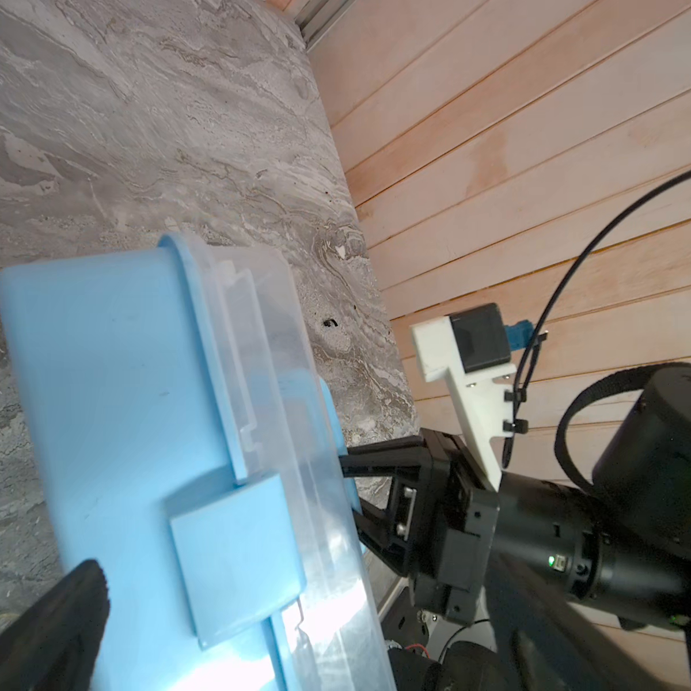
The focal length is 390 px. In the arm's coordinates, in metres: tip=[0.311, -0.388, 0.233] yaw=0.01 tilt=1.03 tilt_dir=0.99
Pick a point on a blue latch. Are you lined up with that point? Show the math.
Blue latch: at (232, 545)
Spot straight below the gripper: (148, 550)
Gap right in the picture ≈ 0.029 m
Gap up in the picture ≈ 0.001 m
Picture right, in the arm's axes = (cos(yaw), sin(yaw)) = (cos(0.01), sin(0.01)) = (1.000, 0.010)
Picture up, in the arm's axes = (-sin(yaw), cos(yaw)) = (-0.010, 1.000)
Move = gap right * picture right + gap up * picture up = 0.029 * (1.000, 0.010) + 0.001 * (-0.010, 1.000) = (0.029, 0.001) m
New position = tip + move = (0.311, -0.388) + (0.029, 0.001) = (0.340, -0.387) m
Length of the move = sqrt(0.029^2 + 0.001^2) = 0.029 m
Lined up (within 0.02 m)? 0.029 >= 0.02, so no
